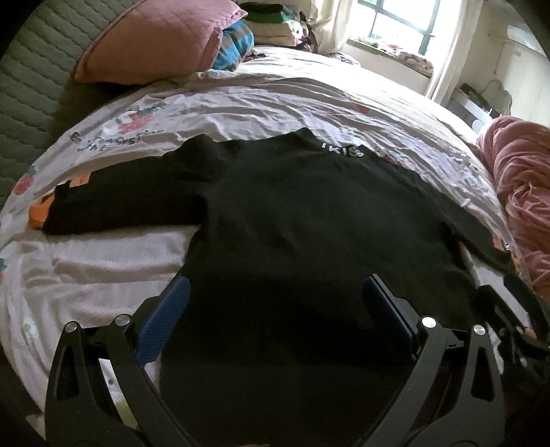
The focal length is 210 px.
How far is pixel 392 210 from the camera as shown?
0.292 meters

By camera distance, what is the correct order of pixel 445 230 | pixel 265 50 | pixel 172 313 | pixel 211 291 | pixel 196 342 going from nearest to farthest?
pixel 172 313, pixel 196 342, pixel 211 291, pixel 445 230, pixel 265 50

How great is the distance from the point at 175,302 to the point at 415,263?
0.921 ft

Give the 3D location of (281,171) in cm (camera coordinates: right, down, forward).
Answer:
(1.0, -7.0, 30.4)

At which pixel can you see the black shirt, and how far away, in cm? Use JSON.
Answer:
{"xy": [309, 213], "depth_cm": 26.1}

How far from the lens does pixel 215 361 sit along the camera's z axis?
0.139 m

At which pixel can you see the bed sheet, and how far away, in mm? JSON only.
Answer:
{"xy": [241, 103], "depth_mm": 440}

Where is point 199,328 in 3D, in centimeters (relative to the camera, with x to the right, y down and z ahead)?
(-6.2, 9.0, 15.1)

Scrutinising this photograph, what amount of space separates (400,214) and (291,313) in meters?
0.238

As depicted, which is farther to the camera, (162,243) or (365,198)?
(365,198)

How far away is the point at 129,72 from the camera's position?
1.265 feet

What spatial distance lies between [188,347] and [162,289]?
0.064 metres

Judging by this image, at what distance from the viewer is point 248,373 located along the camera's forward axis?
0.137 m

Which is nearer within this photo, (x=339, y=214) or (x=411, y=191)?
(x=339, y=214)

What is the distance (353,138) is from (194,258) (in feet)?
1.353

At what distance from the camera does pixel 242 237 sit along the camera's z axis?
22.0 centimetres

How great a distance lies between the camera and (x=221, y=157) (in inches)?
11.66

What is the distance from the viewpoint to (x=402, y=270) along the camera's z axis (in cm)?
22.5

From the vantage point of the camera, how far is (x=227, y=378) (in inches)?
5.18
